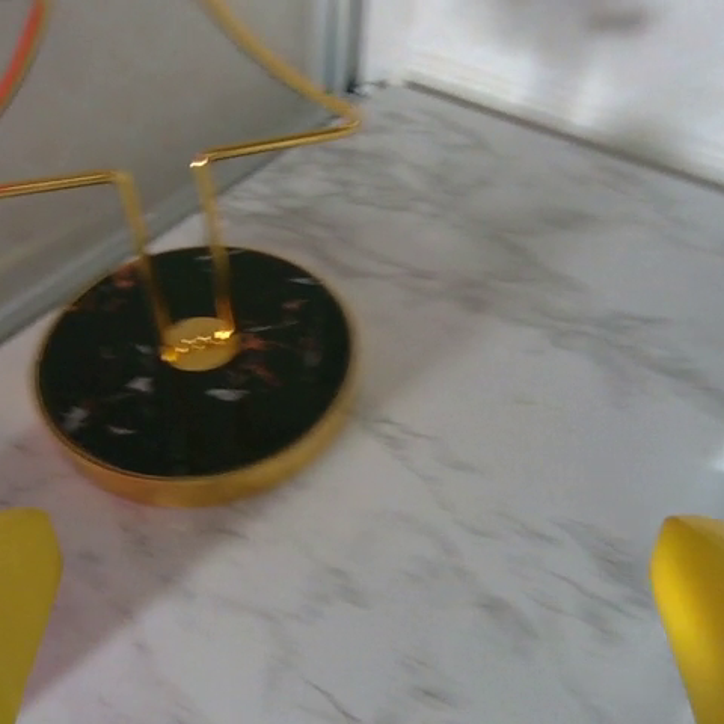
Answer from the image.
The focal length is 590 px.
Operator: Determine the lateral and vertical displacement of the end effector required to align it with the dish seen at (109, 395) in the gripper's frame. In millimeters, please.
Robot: 111 mm left, 73 mm down
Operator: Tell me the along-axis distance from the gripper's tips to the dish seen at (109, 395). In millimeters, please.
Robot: 153 mm
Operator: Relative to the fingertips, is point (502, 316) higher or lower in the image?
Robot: higher
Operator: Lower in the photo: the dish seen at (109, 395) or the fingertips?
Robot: the fingertips
